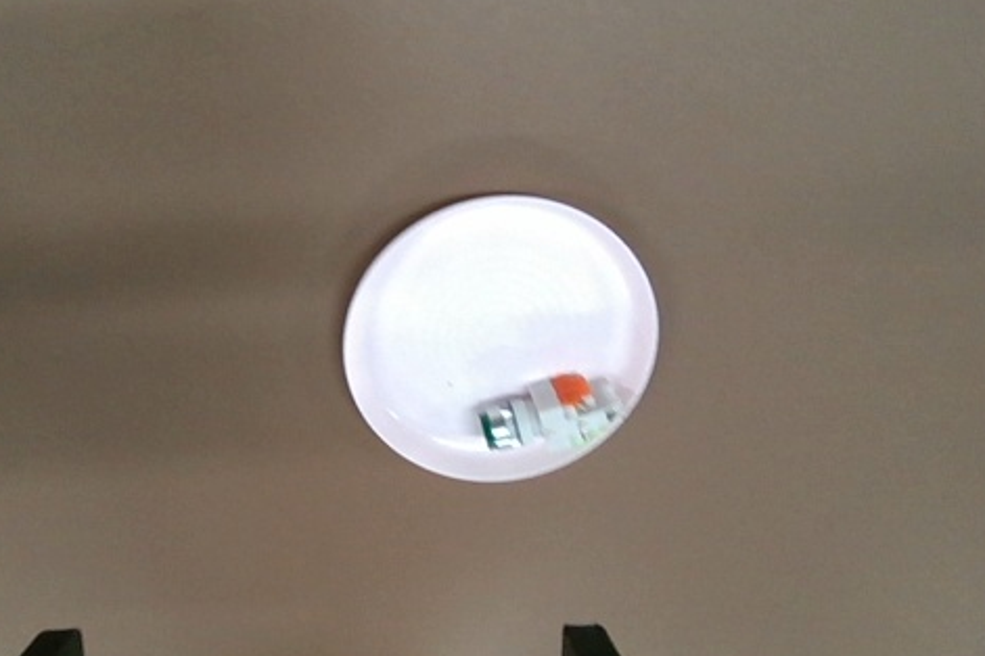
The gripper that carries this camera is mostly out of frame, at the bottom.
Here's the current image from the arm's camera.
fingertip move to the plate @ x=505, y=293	4 inches right; 2 inches up; 13 inches forward
